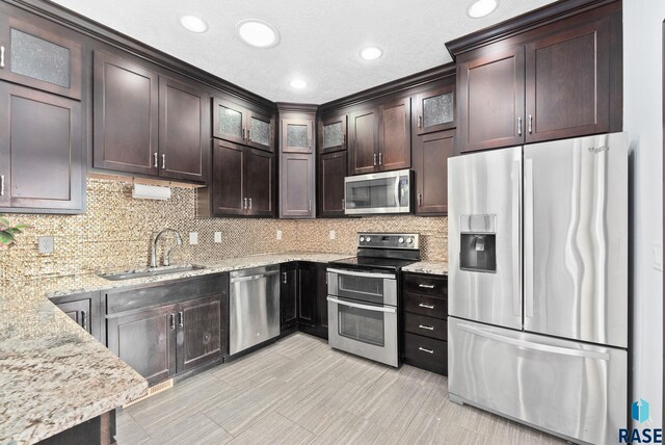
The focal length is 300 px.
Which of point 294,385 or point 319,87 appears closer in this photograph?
point 294,385

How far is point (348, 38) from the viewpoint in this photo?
87.0 inches

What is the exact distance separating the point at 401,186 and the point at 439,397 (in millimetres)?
1773

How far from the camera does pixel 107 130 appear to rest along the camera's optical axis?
84.1 inches

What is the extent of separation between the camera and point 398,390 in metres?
2.29

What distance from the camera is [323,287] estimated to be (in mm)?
3176

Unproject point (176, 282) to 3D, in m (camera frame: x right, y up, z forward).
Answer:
(-1.22, -0.47, 2.31)

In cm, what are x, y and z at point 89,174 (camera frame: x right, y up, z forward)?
(-179, 36, 218)

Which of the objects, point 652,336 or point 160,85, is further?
point 160,85

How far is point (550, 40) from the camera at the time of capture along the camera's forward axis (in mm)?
1950

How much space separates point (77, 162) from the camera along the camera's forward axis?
1.99 m

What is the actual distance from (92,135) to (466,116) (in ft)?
8.89

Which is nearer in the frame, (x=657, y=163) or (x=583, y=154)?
(x=657, y=163)

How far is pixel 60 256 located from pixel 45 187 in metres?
0.57

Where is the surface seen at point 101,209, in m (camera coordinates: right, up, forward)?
(-1.86, 0.10, 2.38)

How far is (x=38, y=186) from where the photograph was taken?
1.85 m

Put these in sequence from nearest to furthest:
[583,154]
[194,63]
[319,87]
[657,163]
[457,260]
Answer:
[657,163] → [583,154] → [457,260] → [194,63] → [319,87]

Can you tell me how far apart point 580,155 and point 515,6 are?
105cm

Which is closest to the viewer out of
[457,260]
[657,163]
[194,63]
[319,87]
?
[657,163]

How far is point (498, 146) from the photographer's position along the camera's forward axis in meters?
2.12

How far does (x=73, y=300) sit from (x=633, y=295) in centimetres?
320

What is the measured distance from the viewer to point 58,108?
6.28 ft

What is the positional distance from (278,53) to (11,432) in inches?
100
